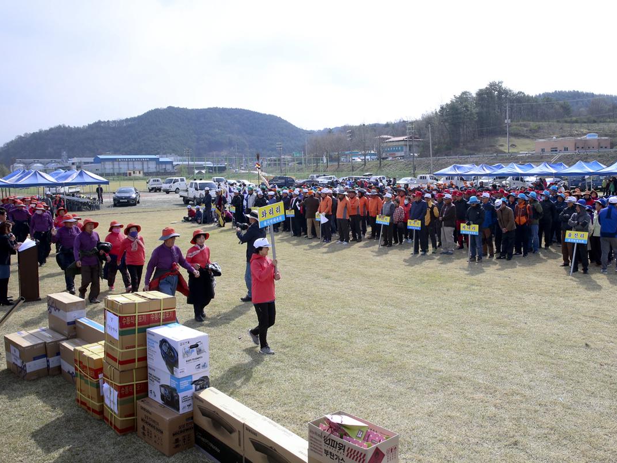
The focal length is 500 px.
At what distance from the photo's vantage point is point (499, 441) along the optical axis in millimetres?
5117

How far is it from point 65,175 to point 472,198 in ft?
93.7

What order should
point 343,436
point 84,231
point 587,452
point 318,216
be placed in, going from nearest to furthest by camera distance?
1. point 343,436
2. point 587,452
3. point 84,231
4. point 318,216

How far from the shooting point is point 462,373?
22.4 feet

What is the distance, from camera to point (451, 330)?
8608 mm

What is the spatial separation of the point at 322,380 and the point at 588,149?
2958 inches

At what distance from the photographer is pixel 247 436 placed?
4436mm

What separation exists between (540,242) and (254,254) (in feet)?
40.3

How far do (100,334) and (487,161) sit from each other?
226ft

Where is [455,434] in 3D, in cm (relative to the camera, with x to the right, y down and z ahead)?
(154, 212, 528)

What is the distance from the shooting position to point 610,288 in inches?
442

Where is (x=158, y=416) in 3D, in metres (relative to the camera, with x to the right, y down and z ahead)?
(-1.51, 1.86, 5.02)

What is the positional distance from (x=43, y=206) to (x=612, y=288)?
1572cm

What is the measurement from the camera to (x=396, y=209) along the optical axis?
1756 centimetres

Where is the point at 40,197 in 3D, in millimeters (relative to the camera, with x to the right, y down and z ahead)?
(-19217, -2426, 35691)

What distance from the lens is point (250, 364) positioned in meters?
7.26

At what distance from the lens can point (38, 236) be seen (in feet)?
48.7

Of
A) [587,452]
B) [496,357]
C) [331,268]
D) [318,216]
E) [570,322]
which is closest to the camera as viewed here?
[587,452]

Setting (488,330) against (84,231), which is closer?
(488,330)

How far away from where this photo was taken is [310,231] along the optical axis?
67.6 ft

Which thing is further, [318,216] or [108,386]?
[318,216]

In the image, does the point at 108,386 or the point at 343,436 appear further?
the point at 108,386

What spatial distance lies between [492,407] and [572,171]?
29.4 metres
